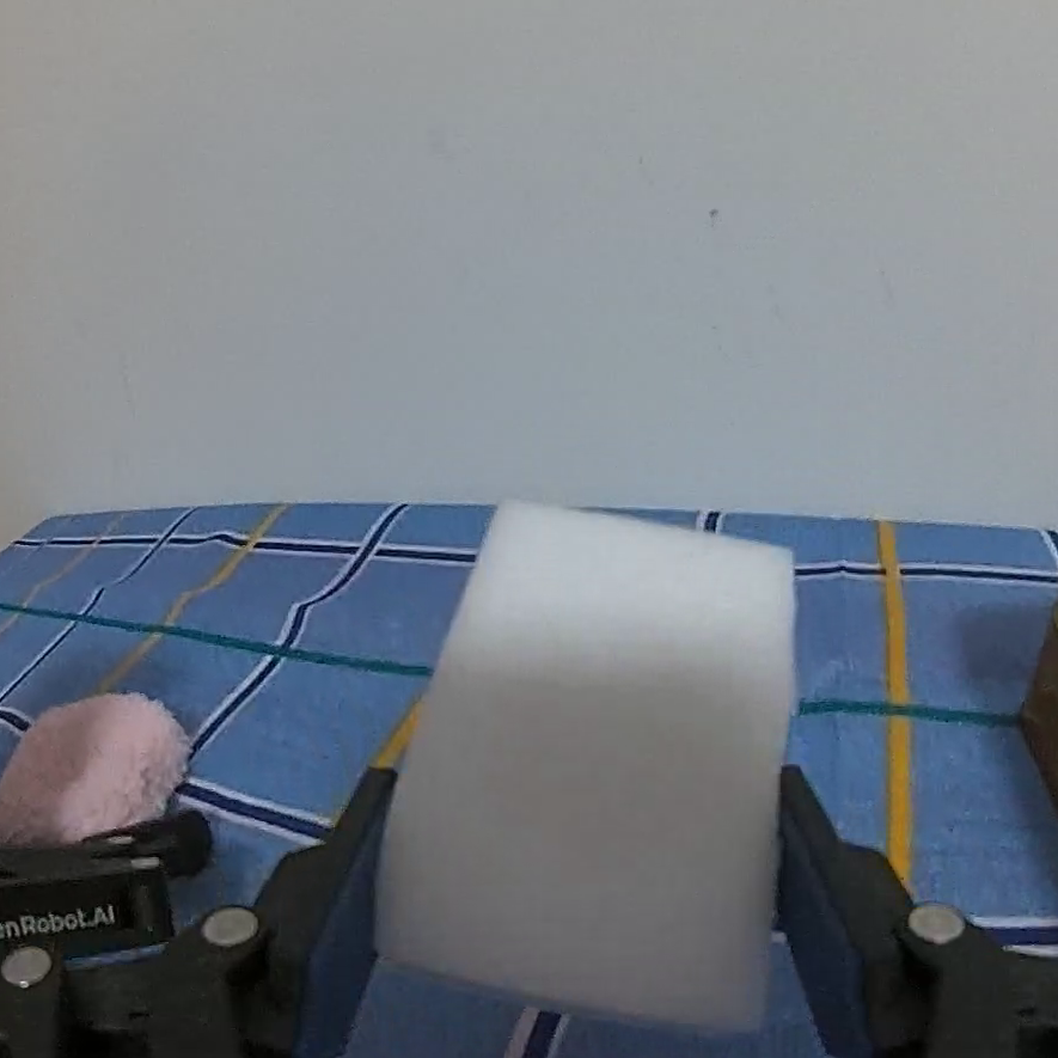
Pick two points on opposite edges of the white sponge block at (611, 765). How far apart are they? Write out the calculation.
Actual size ~ 5.5 cm
Edge pixels: (412, 741), (777, 786)
Apparent size = sqrt((777 - 412)**2 + (786 - 741)**2) = 368 px
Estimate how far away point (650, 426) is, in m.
0.322
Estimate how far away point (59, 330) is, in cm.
37.5
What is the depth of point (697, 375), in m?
0.303
